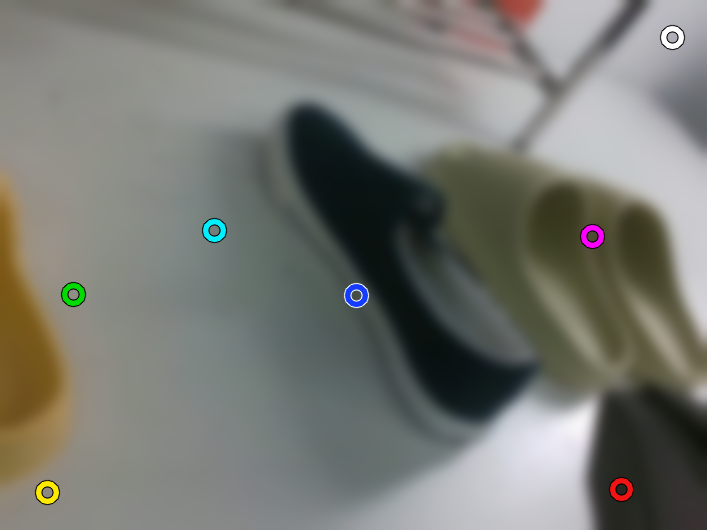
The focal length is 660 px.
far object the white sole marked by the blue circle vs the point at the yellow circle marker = The white sole marked by the blue circle.
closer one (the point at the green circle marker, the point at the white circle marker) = The point at the green circle marker.
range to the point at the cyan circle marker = 40.8 cm.
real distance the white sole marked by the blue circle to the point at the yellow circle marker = 19.7 cm.
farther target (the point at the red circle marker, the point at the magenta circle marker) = The point at the magenta circle marker.
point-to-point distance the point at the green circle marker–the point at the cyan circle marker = 9.8 cm.
